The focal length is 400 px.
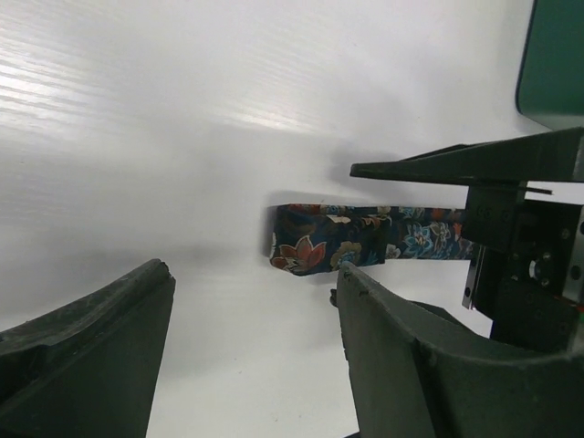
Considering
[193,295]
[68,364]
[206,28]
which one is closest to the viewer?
[68,364]

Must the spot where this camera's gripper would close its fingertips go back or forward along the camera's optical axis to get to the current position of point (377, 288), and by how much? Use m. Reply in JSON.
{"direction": "back", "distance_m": 0.036}

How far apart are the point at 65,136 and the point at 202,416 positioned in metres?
0.174

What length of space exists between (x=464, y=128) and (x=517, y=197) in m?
0.181

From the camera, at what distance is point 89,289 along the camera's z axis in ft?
0.579

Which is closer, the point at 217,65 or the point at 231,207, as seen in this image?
the point at 217,65

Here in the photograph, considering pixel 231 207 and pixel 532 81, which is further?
pixel 532 81

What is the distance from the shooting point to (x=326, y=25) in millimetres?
245

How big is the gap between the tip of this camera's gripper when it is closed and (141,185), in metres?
0.076

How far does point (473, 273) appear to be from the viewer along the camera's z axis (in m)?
0.260

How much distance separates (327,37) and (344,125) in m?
0.056

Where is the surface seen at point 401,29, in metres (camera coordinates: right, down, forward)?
(0.078, -0.137, 0.292)

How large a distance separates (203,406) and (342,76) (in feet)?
0.735

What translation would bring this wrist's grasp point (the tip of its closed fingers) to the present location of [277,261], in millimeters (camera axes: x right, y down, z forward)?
(6, 7, 83)

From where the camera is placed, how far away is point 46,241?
0.161 m

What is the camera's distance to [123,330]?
9.7 cm

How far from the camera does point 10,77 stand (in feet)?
0.472

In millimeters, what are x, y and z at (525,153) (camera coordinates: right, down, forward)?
(107, -30, 188)

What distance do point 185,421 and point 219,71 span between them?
0.645 ft

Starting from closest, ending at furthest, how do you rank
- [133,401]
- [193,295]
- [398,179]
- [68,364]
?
[68,364] < [133,401] < [193,295] < [398,179]

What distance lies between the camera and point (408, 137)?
0.320m

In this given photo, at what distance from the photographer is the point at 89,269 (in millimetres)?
175

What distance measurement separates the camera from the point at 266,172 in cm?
23.3

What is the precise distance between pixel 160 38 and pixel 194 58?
0.019 meters

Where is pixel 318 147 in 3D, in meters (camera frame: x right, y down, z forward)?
(0.016, -0.046, 0.258)

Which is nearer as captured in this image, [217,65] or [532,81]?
[217,65]

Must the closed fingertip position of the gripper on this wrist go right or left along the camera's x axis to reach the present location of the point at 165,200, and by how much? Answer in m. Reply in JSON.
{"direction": "left", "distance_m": 0.048}
